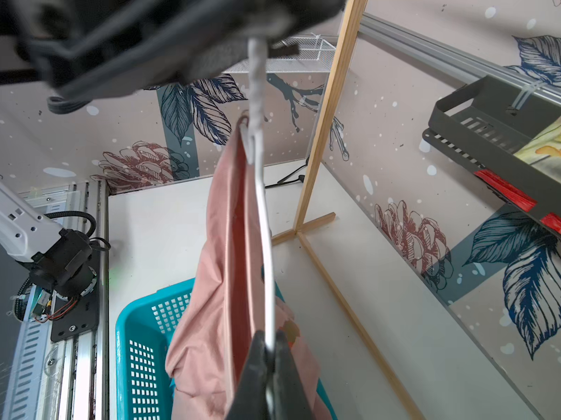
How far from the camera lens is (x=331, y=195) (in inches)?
31.36

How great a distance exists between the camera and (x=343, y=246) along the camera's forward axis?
66.5cm

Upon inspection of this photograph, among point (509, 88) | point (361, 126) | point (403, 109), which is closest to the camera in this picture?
point (509, 88)

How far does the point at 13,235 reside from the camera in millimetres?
326

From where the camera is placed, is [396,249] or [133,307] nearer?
[133,307]

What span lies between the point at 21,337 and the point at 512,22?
1.016 meters

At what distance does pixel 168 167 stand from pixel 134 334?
0.496m

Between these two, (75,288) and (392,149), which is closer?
(75,288)

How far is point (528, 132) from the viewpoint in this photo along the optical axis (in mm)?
406

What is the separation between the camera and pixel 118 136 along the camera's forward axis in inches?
23.99

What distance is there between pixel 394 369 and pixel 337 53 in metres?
0.552

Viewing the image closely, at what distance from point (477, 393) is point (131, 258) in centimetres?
77.0

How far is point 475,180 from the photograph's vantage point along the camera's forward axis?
0.539 metres

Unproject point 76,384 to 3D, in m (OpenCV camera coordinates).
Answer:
(-0.344, 0.274, 0.379)

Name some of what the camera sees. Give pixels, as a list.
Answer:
- pale pink t-shirt (221,273)

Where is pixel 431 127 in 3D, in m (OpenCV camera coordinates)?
(0.259, -0.132, 0.422)

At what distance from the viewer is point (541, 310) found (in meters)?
0.490

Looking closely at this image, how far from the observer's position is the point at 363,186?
809 millimetres
